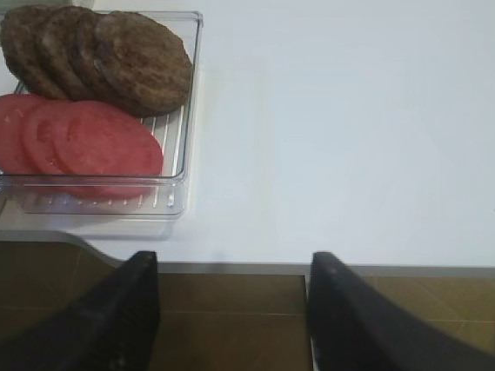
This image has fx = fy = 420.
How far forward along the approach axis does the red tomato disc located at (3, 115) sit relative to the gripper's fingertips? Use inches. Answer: 7.6
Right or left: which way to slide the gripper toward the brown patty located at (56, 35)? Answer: left
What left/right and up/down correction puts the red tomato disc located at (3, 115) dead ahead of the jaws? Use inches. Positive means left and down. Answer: 6.1, -0.7
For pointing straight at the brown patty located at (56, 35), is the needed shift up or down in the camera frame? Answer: up
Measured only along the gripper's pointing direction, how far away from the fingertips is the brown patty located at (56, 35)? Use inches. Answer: 10.1
